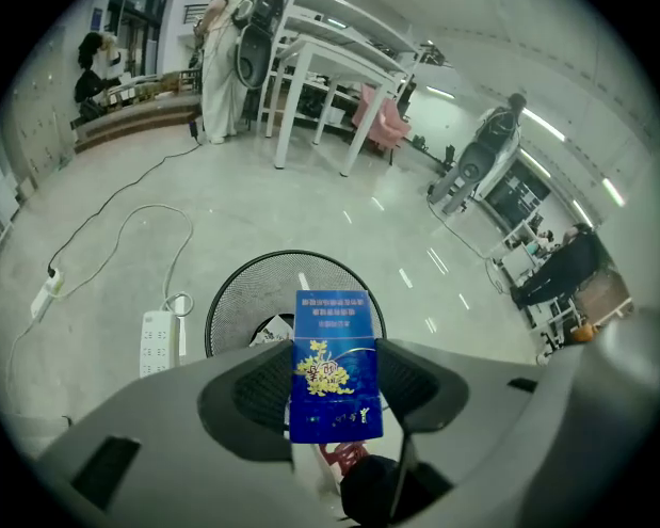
The camera sees the spot at (420, 203) at a depth of 1.45 meters.
Between the spot at (311, 131) and the spot at (204, 239), the lens is nearest to the spot at (204, 239).
From where the picture was taken, the spot at (208, 185) is about 0.64 meters away.
The estimated depth of the spot at (459, 205) from the camera is 1.49 meters.
The estimated depth of the spot at (347, 244) from the camera is 0.70 meters.
The spot at (468, 238) is at a depth of 1.48 meters.
